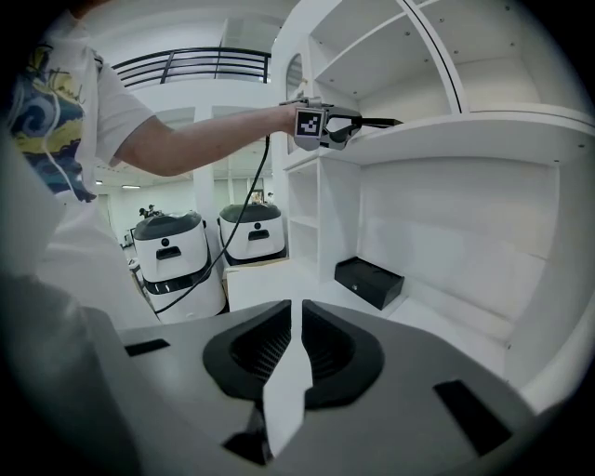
Q1. How far off is the point at (219, 305) from whoever took this picture?
Options: 100.4 cm | 64.7 cm
A1. 100.4 cm

Q2. Estimate the camera's range to the point at (262, 284).
Options: 27.5 cm | 57.9 cm | 121.6 cm
A2. 57.9 cm

Q3. Which lies at a shorter distance from the camera: the point at (182, 183) or the point at (314, 164)?
Options: the point at (182, 183) | the point at (314, 164)
A3. the point at (314, 164)

Q4. please estimate depth for the point at (397, 247)
Options: 47.9 cm | 23.9 cm
A4. 47.9 cm

Q5. is the point at (321, 170) behind the point at (239, 170) depth-wise
Options: No | Yes
A5. No

